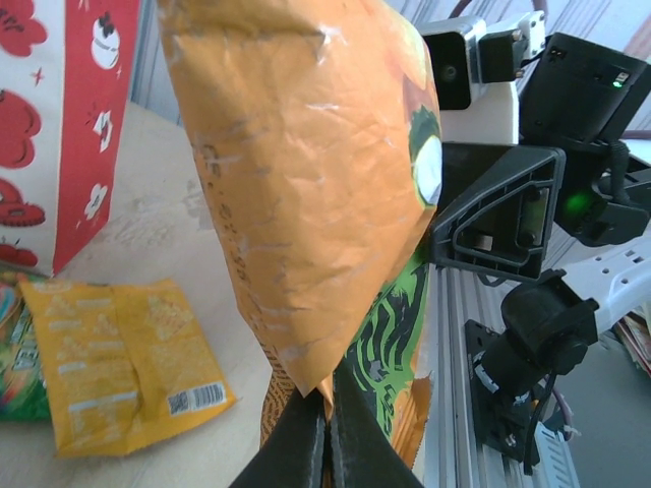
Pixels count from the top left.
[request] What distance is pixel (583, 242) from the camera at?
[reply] About 299 mm.
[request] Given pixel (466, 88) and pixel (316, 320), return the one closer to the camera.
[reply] Should be pixel (316, 320).
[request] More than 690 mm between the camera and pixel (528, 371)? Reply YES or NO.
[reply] NO
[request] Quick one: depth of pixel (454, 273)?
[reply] Roughly 686 mm.
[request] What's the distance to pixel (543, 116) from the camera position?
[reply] 254 mm from the camera.
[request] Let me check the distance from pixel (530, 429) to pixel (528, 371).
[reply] About 59 mm, straight-line.
